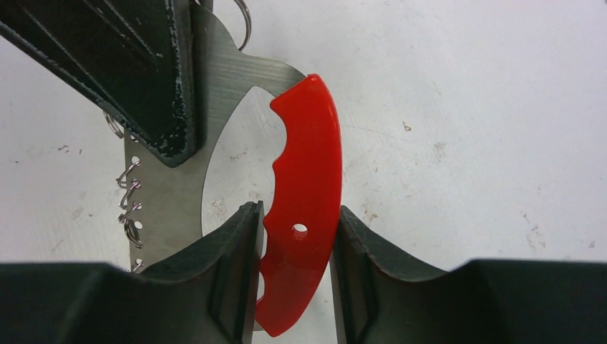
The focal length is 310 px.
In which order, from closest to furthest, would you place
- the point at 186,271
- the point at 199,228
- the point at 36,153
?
1. the point at 186,271
2. the point at 199,228
3. the point at 36,153

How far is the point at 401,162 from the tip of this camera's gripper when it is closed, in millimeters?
178

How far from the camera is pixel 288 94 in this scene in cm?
10.6

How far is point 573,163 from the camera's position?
1.008 ft

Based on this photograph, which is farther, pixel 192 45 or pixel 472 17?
pixel 472 17

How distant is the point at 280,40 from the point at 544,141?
285 millimetres

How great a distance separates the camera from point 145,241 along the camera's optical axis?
13.2 centimetres

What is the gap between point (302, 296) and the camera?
135 millimetres

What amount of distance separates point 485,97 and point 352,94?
0.454 feet

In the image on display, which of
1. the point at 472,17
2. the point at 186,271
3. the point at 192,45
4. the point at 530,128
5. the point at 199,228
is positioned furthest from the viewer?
the point at 472,17

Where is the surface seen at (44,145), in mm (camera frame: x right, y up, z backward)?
(-233, 24, -278)

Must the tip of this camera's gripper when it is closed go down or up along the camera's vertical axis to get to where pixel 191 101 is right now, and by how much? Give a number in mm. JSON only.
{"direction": "up", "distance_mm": 42}

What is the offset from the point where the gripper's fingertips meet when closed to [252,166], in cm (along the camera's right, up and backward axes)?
(-4.2, 2.3, -13.6)

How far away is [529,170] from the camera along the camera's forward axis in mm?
302

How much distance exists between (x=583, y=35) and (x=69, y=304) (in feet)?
1.583

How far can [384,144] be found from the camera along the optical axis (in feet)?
0.977

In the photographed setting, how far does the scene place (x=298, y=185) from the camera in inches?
4.57

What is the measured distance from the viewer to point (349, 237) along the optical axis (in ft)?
0.322

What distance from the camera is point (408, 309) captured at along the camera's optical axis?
0.051 metres

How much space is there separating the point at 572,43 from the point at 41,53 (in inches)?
18.07

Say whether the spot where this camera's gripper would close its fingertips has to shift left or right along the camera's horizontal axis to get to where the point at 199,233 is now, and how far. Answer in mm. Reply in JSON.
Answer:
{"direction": "left", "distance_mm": 39}

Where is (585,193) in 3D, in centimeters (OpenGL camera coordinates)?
(28.0, -2.1, -30.2)

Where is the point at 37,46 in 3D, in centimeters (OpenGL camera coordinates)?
(-7.8, 3.7, -9.1)

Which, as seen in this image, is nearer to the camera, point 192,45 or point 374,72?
point 192,45

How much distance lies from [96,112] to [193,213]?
0.229m

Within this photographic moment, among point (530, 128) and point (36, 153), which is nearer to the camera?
point (36, 153)

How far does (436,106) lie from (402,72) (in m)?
0.048
